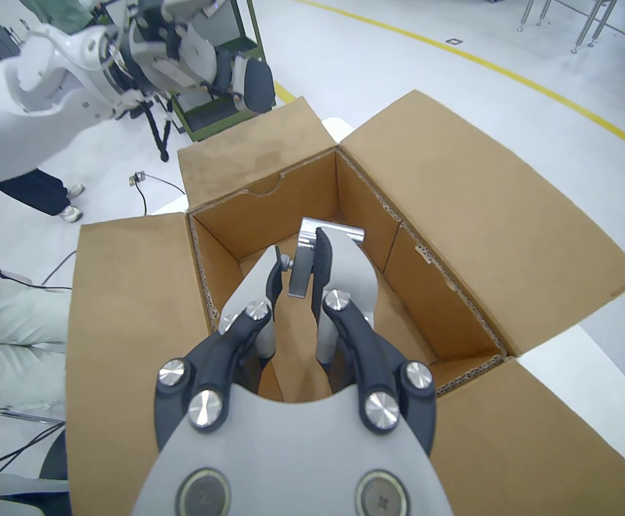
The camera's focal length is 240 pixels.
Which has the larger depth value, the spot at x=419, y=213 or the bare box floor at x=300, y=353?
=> Looking at the spot at x=419, y=213 and the bare box floor at x=300, y=353, the one further back is the bare box floor at x=300, y=353.
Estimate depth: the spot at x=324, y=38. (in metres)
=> From the viewpoint of this photo, the spot at x=324, y=38 is 2.234 m away.
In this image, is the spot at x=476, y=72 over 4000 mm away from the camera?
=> No.
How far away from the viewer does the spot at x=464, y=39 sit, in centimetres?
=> The spot at x=464, y=39 has a depth from the camera of 188.1 cm.
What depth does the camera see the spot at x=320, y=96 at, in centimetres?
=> The spot at x=320, y=96 is at a depth of 173.3 cm.
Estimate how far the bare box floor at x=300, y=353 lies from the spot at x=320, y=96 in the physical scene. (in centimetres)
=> The distance separating the spot at x=320, y=96 and the bare box floor at x=300, y=353 is roughly 192.3 cm.
